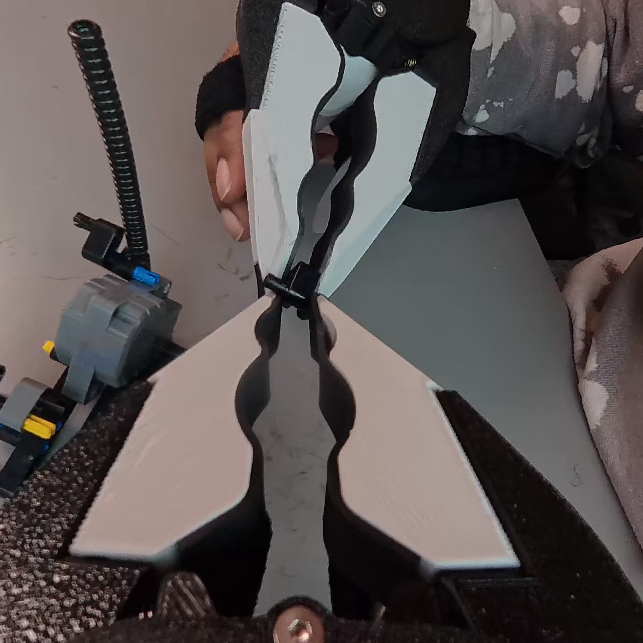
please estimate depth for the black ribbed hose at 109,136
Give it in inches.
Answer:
About 4.7 inches from the camera.
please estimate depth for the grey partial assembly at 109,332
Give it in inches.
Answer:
About 5.3 inches from the camera.
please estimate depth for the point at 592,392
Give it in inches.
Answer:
About 9.8 inches from the camera.
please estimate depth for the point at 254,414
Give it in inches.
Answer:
About 4.2 inches from the camera.
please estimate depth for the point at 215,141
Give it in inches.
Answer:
About 7.4 inches from the camera.
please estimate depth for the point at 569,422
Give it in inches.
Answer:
About 9.6 inches from the camera.
